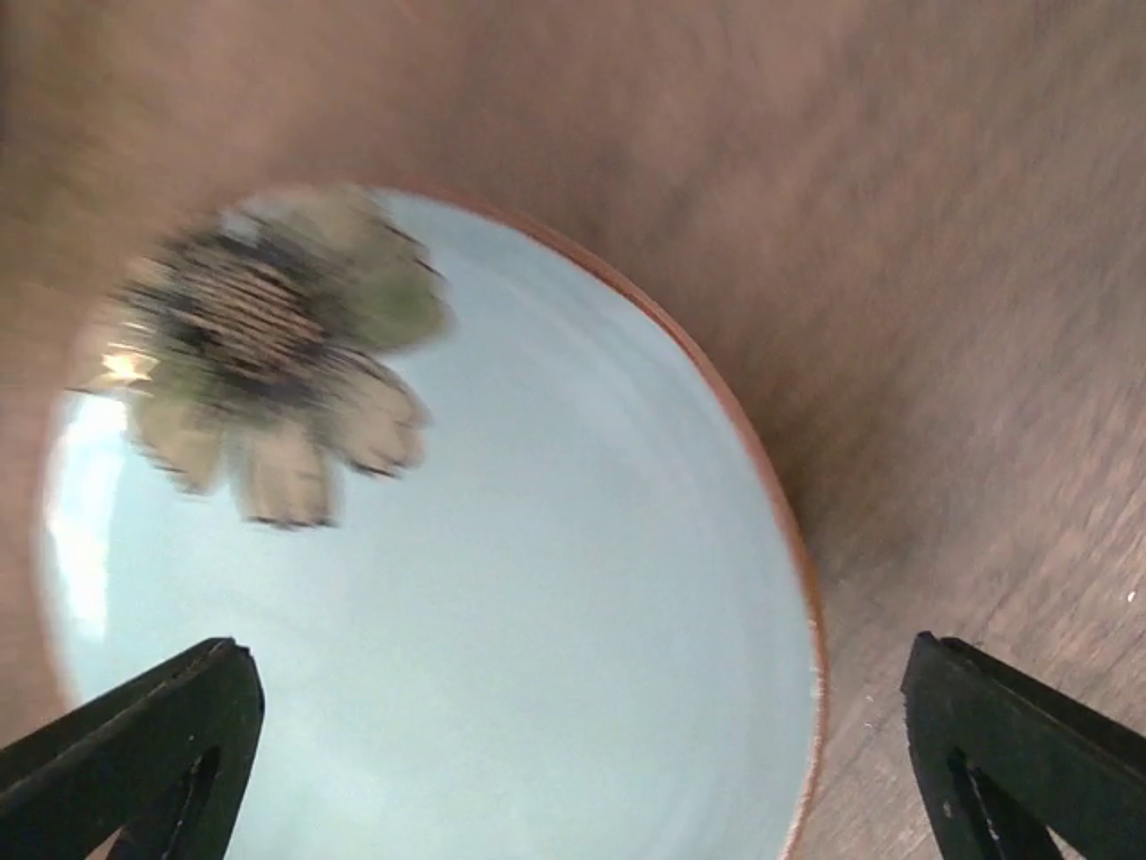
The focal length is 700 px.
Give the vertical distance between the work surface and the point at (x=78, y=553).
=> It's 1.7 centimetres up.
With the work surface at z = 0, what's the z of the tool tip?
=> I'd estimate 6.2 centimetres.
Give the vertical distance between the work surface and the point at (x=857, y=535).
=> Its height is 0.0 centimetres.
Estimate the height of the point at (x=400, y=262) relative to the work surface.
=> Its height is 1.6 centimetres.
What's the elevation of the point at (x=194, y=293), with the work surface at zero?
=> It's 1.7 centimetres up.
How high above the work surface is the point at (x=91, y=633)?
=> It's 1.6 centimetres up.
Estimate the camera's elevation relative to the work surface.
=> It's 14.7 centimetres up.
